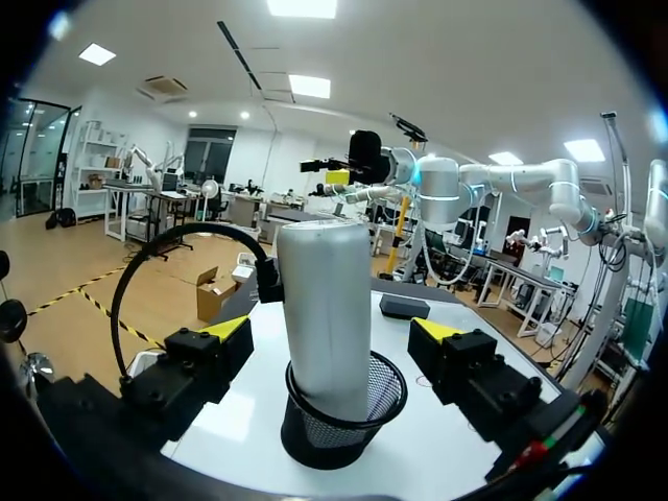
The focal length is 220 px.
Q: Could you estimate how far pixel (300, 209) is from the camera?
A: Around 393.4 centimeters.
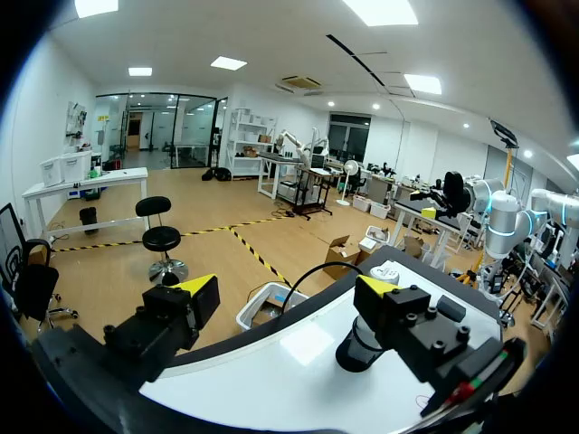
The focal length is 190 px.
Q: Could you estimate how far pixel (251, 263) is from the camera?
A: Around 173.0 centimeters.
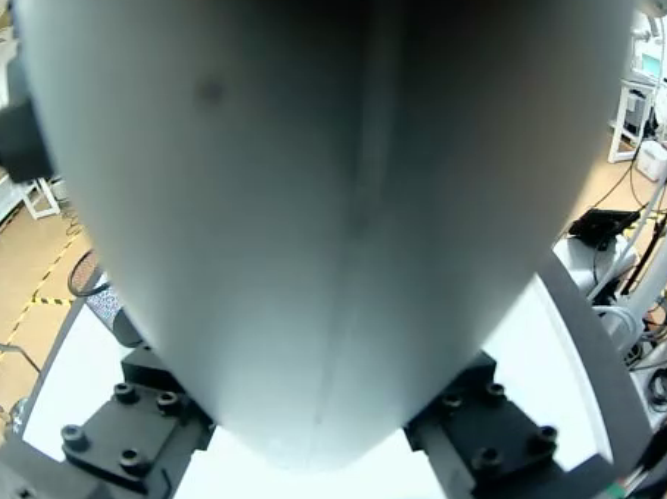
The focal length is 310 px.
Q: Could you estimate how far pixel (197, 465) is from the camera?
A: Around 19.1 centimeters.
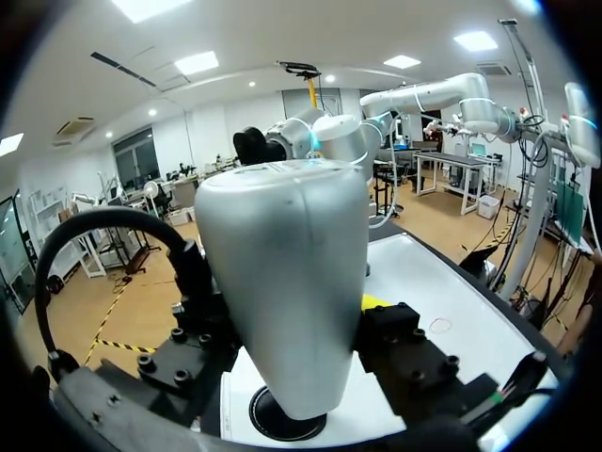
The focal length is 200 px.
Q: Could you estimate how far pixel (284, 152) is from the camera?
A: Around 40.4 centimeters.
